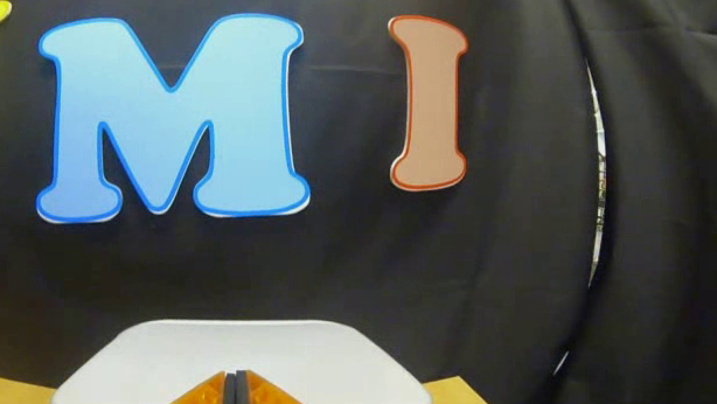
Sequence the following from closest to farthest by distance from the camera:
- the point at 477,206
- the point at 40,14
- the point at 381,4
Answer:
the point at 40,14
the point at 381,4
the point at 477,206

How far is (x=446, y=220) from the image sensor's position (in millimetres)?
582

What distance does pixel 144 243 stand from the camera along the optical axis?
0.39 metres

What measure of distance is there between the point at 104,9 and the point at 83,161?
0.786 feet

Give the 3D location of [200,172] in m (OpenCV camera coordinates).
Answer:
(-0.180, -0.041, 0.401)

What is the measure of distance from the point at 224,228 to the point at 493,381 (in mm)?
627

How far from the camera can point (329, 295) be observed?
517 mm

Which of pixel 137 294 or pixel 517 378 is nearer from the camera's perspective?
pixel 137 294

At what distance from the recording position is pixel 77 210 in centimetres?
34.7

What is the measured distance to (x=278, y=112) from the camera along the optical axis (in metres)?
0.43

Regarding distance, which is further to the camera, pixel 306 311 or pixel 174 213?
pixel 306 311

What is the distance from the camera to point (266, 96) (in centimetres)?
42.4

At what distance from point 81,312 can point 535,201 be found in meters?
0.73

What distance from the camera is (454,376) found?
0.66 meters

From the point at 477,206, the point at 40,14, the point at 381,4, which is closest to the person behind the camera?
the point at 40,14

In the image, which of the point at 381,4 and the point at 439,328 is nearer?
the point at 381,4

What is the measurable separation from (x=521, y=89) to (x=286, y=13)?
0.41 metres

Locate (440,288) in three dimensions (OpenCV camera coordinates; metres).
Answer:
(0.145, 0.159, 0.604)

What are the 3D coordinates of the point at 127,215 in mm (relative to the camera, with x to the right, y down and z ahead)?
(-268, 17, 377)

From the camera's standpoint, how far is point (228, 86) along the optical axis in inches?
15.90

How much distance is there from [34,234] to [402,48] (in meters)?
0.58

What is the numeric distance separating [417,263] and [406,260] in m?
0.02

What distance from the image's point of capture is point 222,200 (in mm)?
413
